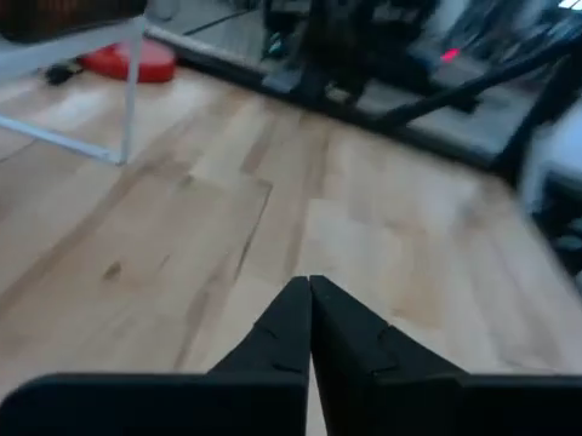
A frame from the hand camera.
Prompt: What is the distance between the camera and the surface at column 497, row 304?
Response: 38.5 centimetres.

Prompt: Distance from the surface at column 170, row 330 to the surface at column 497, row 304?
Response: 30.9 centimetres.

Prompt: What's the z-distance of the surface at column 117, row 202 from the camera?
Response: 33.6 centimetres.

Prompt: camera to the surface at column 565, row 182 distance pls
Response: 69.4 centimetres.

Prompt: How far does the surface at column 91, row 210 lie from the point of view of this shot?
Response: 31.9 centimetres.

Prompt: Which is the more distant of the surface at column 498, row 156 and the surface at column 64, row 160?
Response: The surface at column 498, row 156.

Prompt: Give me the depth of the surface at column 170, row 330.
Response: 24.9 centimetres.

